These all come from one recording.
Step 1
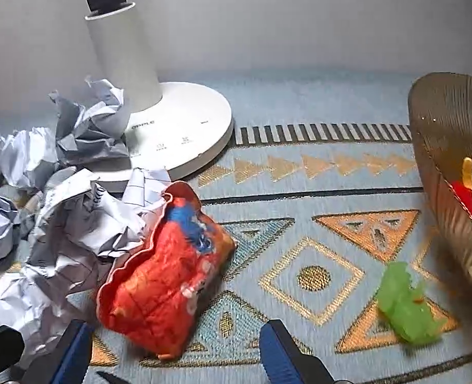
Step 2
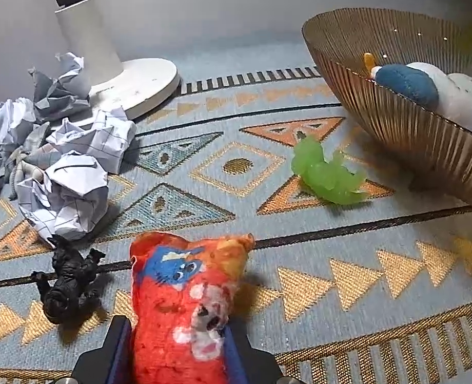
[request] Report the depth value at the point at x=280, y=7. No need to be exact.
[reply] The depth of the point at x=280, y=7 is 36 centimeters.
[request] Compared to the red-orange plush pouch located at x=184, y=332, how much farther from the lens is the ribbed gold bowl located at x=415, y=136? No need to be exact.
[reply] The camera's distance to the ribbed gold bowl located at x=415, y=136 is greater than its distance to the red-orange plush pouch located at x=184, y=332 by 3 centimeters.
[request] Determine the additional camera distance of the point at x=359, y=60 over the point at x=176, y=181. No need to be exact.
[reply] The distance from the camera to the point at x=359, y=60 exceeds that to the point at x=176, y=181 by 5 centimeters.
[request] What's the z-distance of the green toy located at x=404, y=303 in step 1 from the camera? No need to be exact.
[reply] The camera sees the green toy located at x=404, y=303 in step 1 at a depth of 14 centimeters.
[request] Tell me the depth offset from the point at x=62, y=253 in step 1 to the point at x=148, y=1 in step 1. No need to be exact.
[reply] Subtracting the depth of the point at x=62, y=253 in step 1 from that of the point at x=148, y=1 in step 1 gives 15 centimeters.
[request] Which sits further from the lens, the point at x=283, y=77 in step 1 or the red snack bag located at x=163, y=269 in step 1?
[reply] Comparing how far the red snack bag located at x=163, y=269 in step 1 and the point at x=283, y=77 in step 1 are from the camera, the farther is the point at x=283, y=77 in step 1.
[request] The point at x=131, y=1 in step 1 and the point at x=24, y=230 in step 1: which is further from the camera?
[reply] As for the point at x=131, y=1 in step 1 and the point at x=24, y=230 in step 1, the farther away is the point at x=131, y=1 in step 1.
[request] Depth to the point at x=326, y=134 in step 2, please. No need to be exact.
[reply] The camera's distance to the point at x=326, y=134 in step 2 comes out to 22 centimeters.
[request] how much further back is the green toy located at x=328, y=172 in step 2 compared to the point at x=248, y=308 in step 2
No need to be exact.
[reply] Taking the point at x=248, y=308 in step 2 as the reference, the green toy located at x=328, y=172 in step 2 is farther away by 4 centimeters.
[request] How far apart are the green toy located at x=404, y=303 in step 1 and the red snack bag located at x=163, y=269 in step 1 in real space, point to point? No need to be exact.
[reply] Taking depth into account, the green toy located at x=404, y=303 in step 1 and the red snack bag located at x=163, y=269 in step 1 are 12 centimeters apart.
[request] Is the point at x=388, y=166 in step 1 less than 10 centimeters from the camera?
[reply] No.
